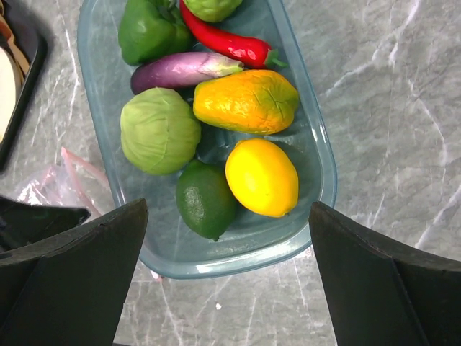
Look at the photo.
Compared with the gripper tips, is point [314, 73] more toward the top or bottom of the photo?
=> Point [314, 73] is closer to the top edge than the gripper tips.
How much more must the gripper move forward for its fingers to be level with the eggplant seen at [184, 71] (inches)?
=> Approximately 8.0 inches.
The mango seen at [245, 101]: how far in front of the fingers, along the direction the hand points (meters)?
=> Roughly 0.140 meters.
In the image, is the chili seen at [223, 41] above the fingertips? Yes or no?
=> Yes.
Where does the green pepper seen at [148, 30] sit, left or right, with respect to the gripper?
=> Looks like left.
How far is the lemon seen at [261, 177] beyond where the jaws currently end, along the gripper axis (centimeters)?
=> 8.5 centimeters.
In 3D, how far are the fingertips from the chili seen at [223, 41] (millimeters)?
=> Something like 224 millimeters.
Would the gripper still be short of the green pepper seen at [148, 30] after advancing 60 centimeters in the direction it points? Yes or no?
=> No.
